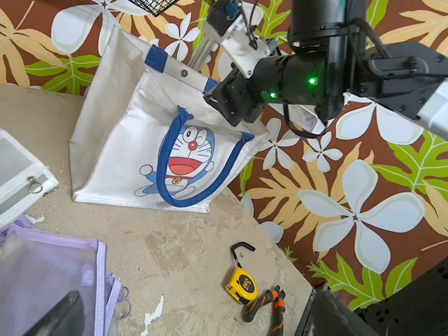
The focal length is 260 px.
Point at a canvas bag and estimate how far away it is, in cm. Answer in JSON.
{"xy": [149, 124], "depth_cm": 39.5}
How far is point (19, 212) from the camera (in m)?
0.331
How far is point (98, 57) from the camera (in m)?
0.655
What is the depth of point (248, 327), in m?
0.448
